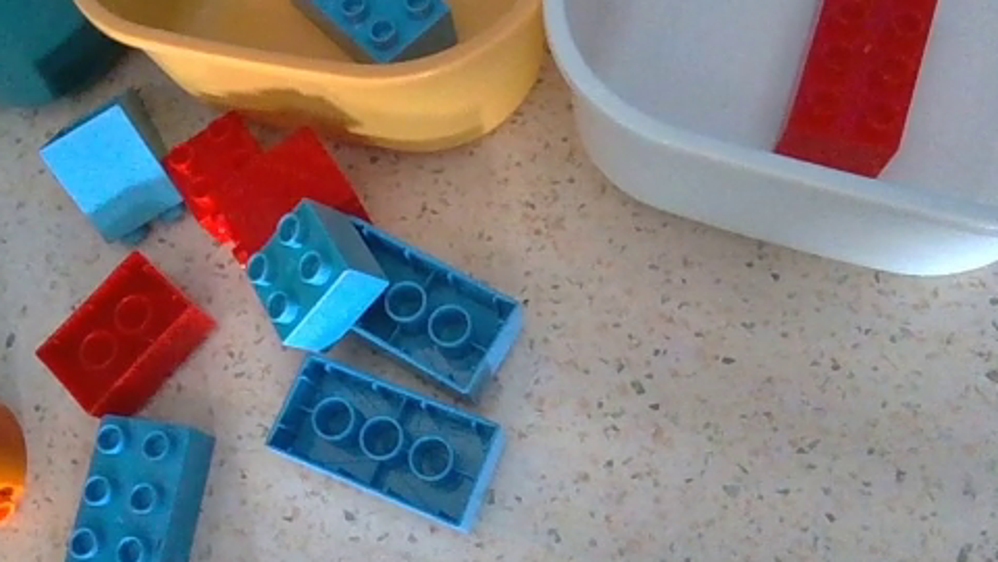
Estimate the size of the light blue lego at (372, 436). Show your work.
Real size ≈ 6.6 cm
Edges: (285, 403), (489, 481)
Apparent size = sqrt((489 - 285)^2 + (481 - 403)^2) = 218 px
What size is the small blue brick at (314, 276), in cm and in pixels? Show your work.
Real size ≈ 3.8 cm
Edges: (280, 222), (348, 331)
Apparent size = sqrt((348 - 280)^2 + (331 - 222)^2) = 128 px
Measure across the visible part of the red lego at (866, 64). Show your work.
Real size ≈ 3.0 cm
Edges: (810, 49), (914, 77)
Apparent size = sqrt((914 - 810)^2 + (77 - 49)^2) = 108 px
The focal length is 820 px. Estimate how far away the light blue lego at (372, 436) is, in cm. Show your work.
Depth = focal length * real size / apparent size = 820 * 6.6 / 218 = 24.8 cm
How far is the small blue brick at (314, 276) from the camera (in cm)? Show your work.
Depth = focal length * real size / apparent size = 820 * 3.8 / 128 = 24.3 cm
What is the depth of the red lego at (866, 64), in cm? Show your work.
Depth = focal length * real size / apparent size = 820 * 3.0 / 108 = 22.8 cm
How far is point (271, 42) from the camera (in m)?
0.308
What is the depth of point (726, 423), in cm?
24.3
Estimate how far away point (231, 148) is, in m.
0.278
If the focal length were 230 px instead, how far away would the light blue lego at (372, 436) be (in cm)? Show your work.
Depth = focal length * real size / apparent size = 230 * 6.6 / 218 = 7.0 cm
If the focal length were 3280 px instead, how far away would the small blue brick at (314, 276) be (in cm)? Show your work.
Depth = focal length * real size / apparent size = 3280 * 3.8 / 128 = 97.4 cm
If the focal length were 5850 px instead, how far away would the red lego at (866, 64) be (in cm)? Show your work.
Depth = focal length * real size / apparent size = 5850 * 3.0 / 108 = 162.5 cm
